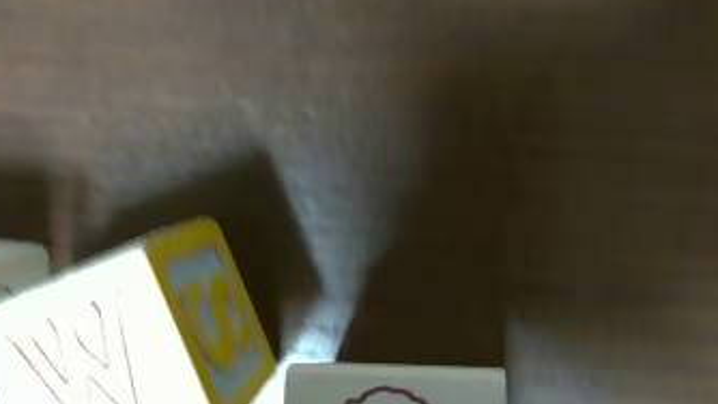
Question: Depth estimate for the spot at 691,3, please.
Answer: 11.1 centimeters.

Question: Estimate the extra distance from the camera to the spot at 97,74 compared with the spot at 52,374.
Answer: 2.5 centimeters.

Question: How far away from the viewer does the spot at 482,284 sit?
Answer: 11.9 centimeters.

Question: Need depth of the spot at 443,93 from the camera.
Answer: 11.7 centimeters.

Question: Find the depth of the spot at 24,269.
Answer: 12.2 centimeters.

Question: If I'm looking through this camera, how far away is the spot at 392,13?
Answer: 11.7 centimeters.

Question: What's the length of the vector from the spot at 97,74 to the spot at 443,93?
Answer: 6.1 centimeters.

